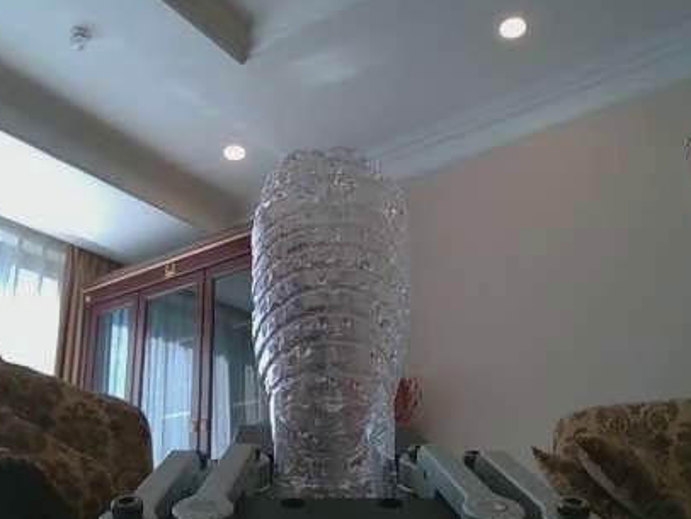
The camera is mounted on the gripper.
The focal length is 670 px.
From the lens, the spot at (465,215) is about 326 cm away.
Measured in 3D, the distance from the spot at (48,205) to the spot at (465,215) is 229 cm.
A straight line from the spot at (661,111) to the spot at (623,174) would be 30 cm long.
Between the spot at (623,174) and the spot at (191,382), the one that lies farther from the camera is the spot at (191,382).
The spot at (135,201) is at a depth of 362 cm.
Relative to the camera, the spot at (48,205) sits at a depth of 366 cm.
